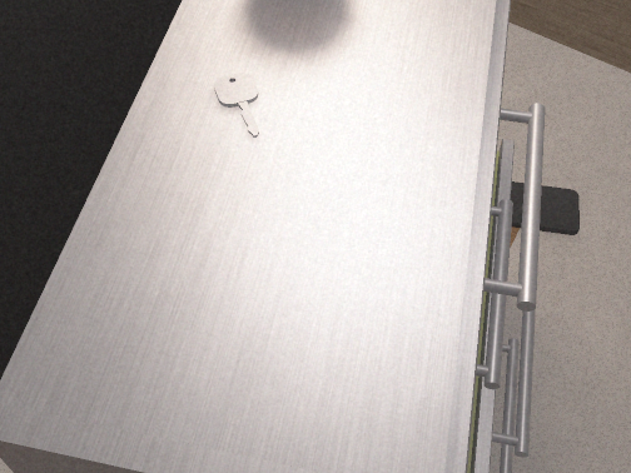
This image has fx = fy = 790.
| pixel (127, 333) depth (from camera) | 15 inches |
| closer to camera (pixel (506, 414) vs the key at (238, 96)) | the key at (238, 96) |
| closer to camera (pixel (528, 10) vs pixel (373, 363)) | pixel (373, 363) |
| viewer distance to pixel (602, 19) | 104 inches |
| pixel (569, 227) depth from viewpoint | 38 inches |
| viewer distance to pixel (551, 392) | 33 inches |
